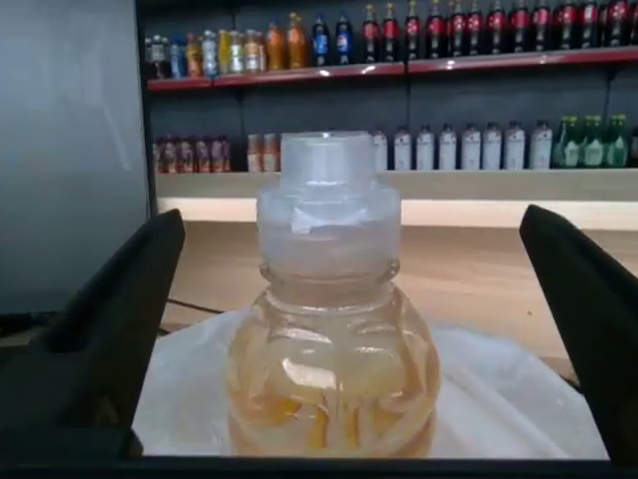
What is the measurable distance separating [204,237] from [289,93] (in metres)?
1.407

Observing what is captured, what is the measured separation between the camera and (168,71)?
159.4cm

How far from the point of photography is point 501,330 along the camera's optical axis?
420 mm

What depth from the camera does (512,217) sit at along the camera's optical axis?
285 millimetres

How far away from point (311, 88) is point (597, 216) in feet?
5.132

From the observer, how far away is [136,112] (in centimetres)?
33.3

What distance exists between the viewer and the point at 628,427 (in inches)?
3.14

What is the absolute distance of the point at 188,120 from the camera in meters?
1.826

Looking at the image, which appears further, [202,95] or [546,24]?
[202,95]

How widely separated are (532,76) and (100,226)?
5.500 feet

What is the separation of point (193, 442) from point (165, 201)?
0.719 ft

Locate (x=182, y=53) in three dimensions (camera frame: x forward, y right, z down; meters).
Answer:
(1.569, -0.487, -0.665)

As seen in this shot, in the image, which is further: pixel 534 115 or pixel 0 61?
pixel 534 115

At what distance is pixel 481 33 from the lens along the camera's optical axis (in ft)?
4.740

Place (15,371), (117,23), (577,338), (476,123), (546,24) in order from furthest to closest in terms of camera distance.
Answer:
(476,123)
(546,24)
(117,23)
(577,338)
(15,371)

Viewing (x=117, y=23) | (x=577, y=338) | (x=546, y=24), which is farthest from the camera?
(x=546, y=24)

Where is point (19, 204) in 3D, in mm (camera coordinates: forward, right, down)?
(336, -229, -27)

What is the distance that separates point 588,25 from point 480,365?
1583 mm

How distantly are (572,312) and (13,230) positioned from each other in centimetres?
37.7

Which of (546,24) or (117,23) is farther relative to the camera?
(546,24)

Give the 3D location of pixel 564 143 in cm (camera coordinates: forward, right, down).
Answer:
(151.0, 85.5, -33.6)

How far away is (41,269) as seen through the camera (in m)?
0.339

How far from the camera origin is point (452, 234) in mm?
400
